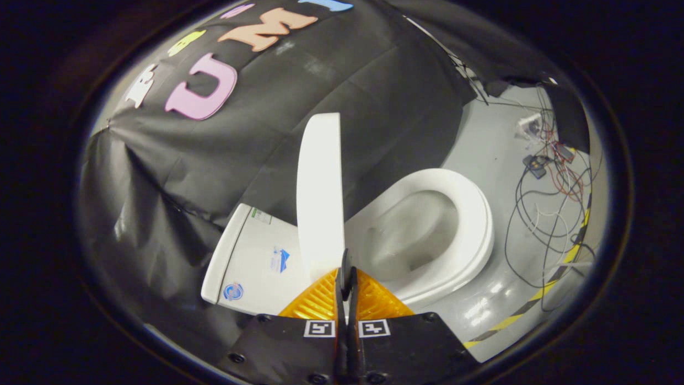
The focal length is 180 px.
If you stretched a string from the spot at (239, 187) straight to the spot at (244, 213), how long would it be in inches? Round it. 6
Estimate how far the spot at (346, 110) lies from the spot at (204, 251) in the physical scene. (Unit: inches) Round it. 28
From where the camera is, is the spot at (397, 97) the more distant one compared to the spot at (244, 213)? Yes
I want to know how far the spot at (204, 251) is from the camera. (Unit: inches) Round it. 18
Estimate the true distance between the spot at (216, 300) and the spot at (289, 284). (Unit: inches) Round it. 7
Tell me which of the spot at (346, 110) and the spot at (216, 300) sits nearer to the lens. spot at (216, 300)
